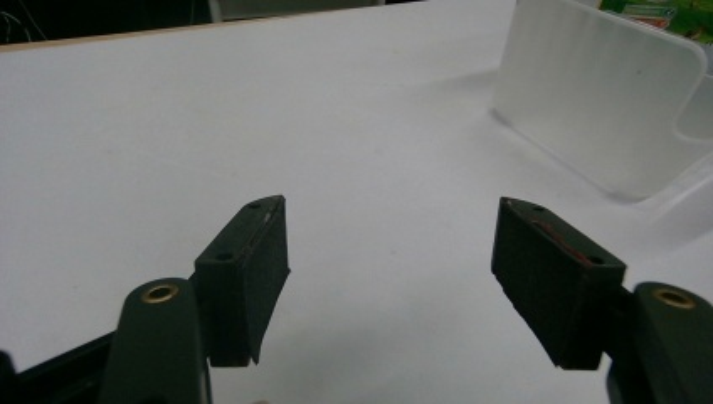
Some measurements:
checking depth order, pixel (375, 255) or pixel (36, 120) nearer the camera?
pixel (375, 255)
From where this photo was taken, how far away is pixel (31, 302) in centimetres? Digits only.
15.3
I need to know if pixel (402, 216) is closer than 10 cm to the camera. (yes/no)
No.
Which is nearer to the camera, would you say: pixel (246, 317) or pixel (165, 268)?
pixel (246, 317)
